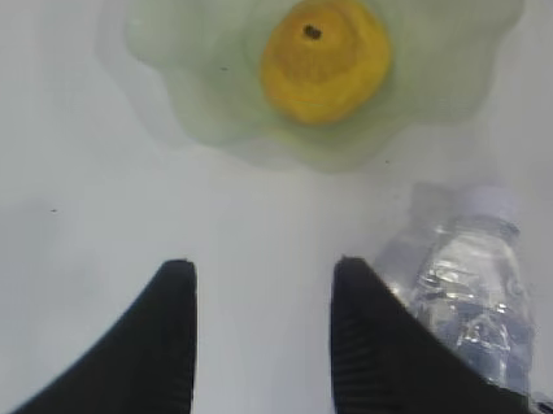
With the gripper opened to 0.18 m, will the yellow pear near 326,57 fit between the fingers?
Yep
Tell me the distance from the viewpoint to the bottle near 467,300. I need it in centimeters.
29.3 cm
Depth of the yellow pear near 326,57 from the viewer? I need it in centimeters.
31.6 cm
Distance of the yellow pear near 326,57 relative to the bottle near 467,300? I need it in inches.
5.2 in
